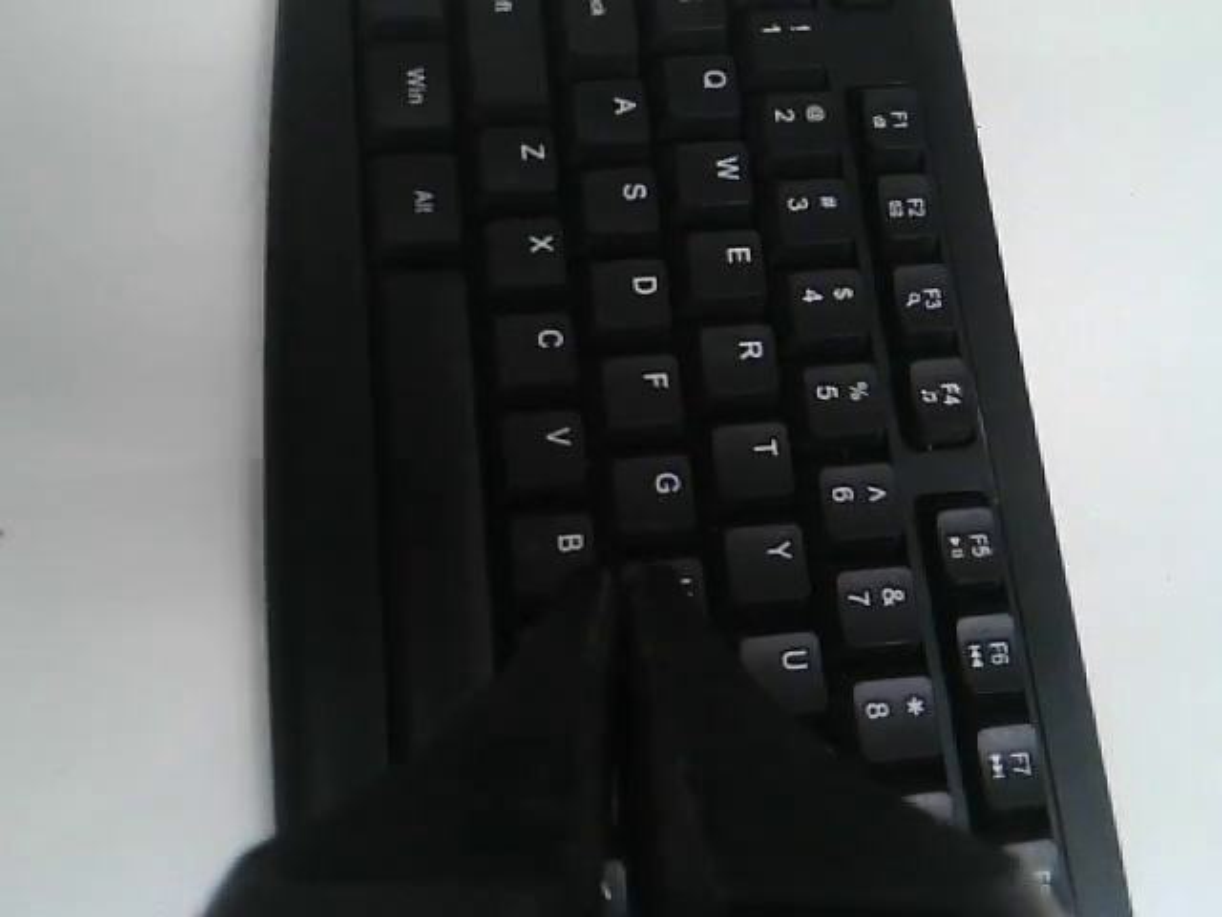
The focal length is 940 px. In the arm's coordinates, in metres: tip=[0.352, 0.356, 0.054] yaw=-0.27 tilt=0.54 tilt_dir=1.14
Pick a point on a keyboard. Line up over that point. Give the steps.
Keyboard: pixel (638, 287)
Where the gripper would land: (589, 660)
Gap right in the picture: about 0.008 m
Gap up in the picture: about 0.069 m
Picture right, in the arm's axes = (cos(yaw), sin(yaw)) = (cos(-0.27), sin(-0.27)) = (0.964, -0.267)
Picture up, in the arm's axes = (-sin(yaw), cos(yaw)) = (0.267, 0.964)
Move = gap right * picture right + gap up * picture up = 0.008 * (0.964, -0.267) + 0.069 * (0.267, 0.964) = (0.026, 0.064) m
Goal = tip + move = (0.352, 0.356) + (0.026, 0.064) = (0.378, 0.420) m
Length of the move = sqrt(0.026^2 + 0.064^2) = 0.069 m
Lined up to begin with (within 0.02 m)? 0.069 >= 0.02, so no
